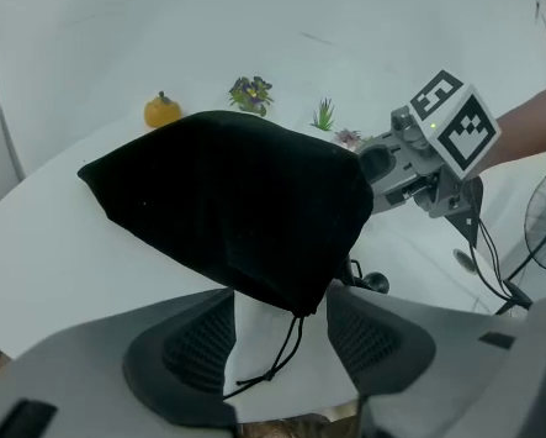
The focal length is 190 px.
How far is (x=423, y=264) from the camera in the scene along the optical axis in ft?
0.801

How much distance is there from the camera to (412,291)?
20.1cm

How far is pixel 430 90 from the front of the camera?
12.2cm

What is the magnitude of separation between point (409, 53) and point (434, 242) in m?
0.600

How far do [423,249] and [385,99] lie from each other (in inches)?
20.14

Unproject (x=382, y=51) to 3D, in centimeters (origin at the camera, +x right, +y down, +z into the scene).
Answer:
(33.5, -50.6, 38.2)

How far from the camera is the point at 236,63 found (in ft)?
1.313

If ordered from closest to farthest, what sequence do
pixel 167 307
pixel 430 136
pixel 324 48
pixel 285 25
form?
pixel 167 307 → pixel 430 136 → pixel 285 25 → pixel 324 48

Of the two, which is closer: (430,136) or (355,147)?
(430,136)

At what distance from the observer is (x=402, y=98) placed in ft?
1.572

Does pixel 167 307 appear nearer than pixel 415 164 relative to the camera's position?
Yes

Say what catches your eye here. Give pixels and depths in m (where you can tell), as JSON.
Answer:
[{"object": "drawstring", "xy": [286, 347]}, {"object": "tabletop", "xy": [73, 265]}, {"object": "small orange ornament", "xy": [162, 110], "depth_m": 0.381}, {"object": "black cloth bag", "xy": [228, 205]}]

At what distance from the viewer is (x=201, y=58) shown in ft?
1.246

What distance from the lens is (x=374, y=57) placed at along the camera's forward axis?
0.397 meters

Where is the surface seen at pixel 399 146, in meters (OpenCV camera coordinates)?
(0.147, -0.082, 0.178)

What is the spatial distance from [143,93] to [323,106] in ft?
1.787

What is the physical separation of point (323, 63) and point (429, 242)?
530 millimetres

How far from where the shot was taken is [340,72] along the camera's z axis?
1.410ft
